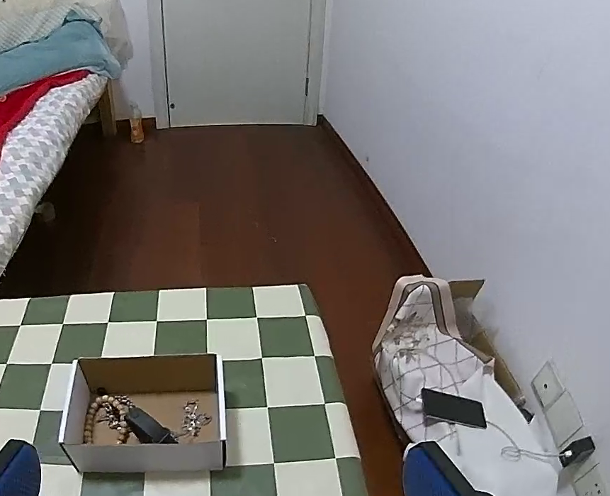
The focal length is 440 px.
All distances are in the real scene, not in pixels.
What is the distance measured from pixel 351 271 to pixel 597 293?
89.2 centimetres

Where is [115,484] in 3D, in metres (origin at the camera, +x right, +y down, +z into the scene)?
(-0.205, 0.261, 0.401)

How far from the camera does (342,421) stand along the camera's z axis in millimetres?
519

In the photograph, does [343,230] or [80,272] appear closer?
[80,272]

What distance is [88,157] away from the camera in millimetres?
2042

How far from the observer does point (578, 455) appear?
0.64 meters

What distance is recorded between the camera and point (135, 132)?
7.200 feet

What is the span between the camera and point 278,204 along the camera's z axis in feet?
5.89

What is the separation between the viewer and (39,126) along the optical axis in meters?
1.18

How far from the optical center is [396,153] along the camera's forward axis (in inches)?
64.00

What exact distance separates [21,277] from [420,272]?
1.37m

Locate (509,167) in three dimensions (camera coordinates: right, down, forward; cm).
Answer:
(50.8, -21.2, 98.7)

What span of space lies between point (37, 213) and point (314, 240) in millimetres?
1111

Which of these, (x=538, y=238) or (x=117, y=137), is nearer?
(x=538, y=238)

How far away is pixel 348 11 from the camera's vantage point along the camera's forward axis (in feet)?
6.24

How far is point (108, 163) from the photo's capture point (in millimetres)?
1989

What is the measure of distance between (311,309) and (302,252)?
87.4cm

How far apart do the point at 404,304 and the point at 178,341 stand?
53.1 centimetres

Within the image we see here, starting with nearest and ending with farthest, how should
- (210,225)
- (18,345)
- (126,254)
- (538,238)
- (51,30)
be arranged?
(18,345), (538,238), (126,254), (210,225), (51,30)

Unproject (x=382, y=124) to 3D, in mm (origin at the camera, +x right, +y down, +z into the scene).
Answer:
(328, -504, 1722)

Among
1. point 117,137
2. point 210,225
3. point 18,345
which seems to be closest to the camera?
point 18,345

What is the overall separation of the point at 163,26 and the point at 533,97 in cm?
187.3

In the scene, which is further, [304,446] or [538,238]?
[538,238]
